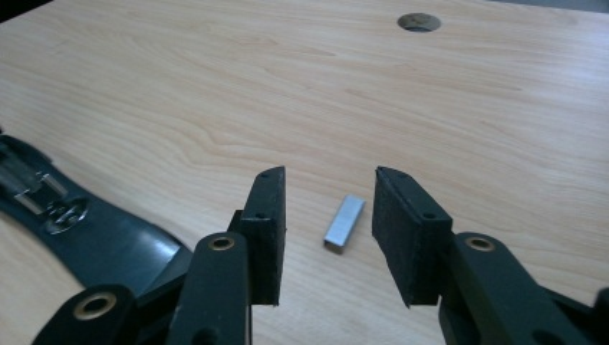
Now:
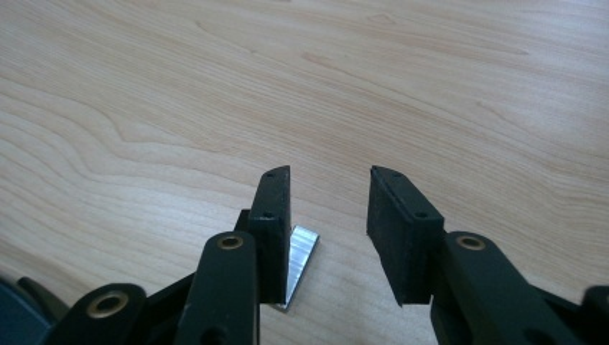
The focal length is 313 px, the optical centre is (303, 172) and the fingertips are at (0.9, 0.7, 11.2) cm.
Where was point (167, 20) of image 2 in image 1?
[243, 68]
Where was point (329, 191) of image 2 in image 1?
[369, 179]
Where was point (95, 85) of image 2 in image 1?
[194, 109]
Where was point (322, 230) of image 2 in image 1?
[366, 200]
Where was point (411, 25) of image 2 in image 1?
[428, 70]
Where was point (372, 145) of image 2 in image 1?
[401, 149]
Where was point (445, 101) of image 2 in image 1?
[457, 120]
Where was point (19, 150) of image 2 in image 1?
[141, 148]
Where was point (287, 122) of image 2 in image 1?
[336, 133]
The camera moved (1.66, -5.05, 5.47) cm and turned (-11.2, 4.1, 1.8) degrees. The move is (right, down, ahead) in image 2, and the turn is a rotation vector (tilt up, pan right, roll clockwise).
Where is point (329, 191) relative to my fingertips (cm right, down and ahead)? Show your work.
Match in image 1: (369, 179)
Lens distortion: small
Corrected for the turn = (369, 179) rotated by (11.2, -4.1, -1.8) degrees = (346, 116)
Parallax in y = 116 − 191 = -75 px
Pixels from centre = 116 − 172 = -56 px
Depth = (focal length × move down − pixels from centre × move ahead) ÷ parallax = (313 × (-5.05) − (-56) × 5.47) ÷ (-75) = (-1580.65 − (-306.32)) ÷ (-75) = -1274.33 ÷ (-75) = 17.0 cm
Right of the camera = (x − centre x) × depth ÷ focal length = (329 − 303) × 17.0 ÷ 313 = 1.4 cm
Down from the camera = (y − centre y) × depth ÷ focal length = (191 − 172) × 17.0 ÷ 313 = 1.0 cm
From the fingertips = (right, down, depth) − fingertips = (1.4, 1.0, 17.0) − (0.9, 0.7, 11.2) = (0.5, 0.3, 5.8) cm
Between the fingers? no
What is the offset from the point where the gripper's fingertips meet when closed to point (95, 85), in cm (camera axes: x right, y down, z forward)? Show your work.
Match in image 1: (194, 109)
Lens distortion: small
Corrected for the turn = (194, 109) rotated by (11.2, -4.1, -1.8) degrees = (157, 43)
Parallax in x = 157 − 95 = 62 px
Pixels from centre = 157 − 303 = -146 px
Depth = (focal length × move right − pixels from centre × move ahead) ÷ parallax = (313 × 1.66 − (-146) × 5.47) ÷ 62 = (519.58 − (-798.62)) ÷ 62 = 1318.2 ÷ 62 = 21.3 cm
Right of the camera ≈ -14.3 cm
Down from the camera ≈ -6.0 cm
From the fingertips = (right, down, depth) − fingertips = (-14.3, -6.0, 21.3) − (0.9, 0.7, 11.2) = (-15.2, -6.7, 10.1) cm
Between the fingers? no
